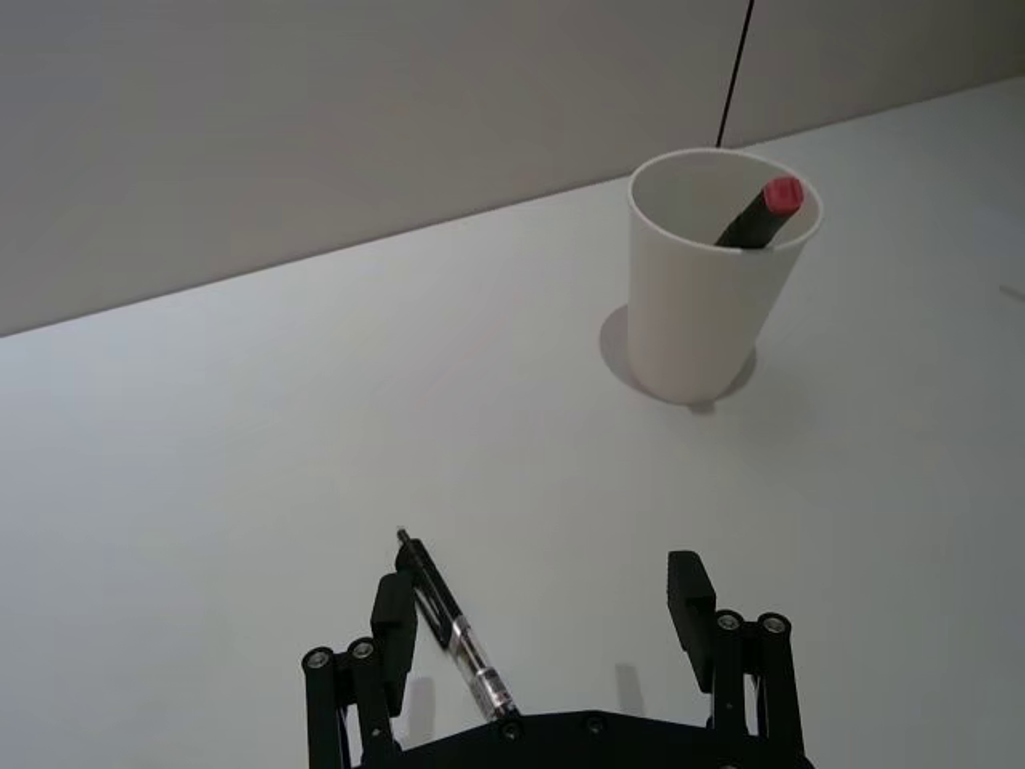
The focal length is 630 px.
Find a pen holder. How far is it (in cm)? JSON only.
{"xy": [713, 273], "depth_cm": 26.6}
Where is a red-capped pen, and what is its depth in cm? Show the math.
Location: (764, 212)
Endpoints: (736, 247), (798, 180)
Apparent size = sqrt((798 - 736)^2 + (247 - 180)^2) = 91 px
Physical size ≈ 3.7 cm
Depth = focal length * physical size / apparent size = 630 * 3.7 / 91 = 25.6 cm
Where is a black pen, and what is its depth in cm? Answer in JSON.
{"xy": [457, 651], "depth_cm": 25.5}
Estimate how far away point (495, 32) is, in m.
0.394
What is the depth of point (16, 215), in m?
0.348
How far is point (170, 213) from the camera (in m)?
0.383
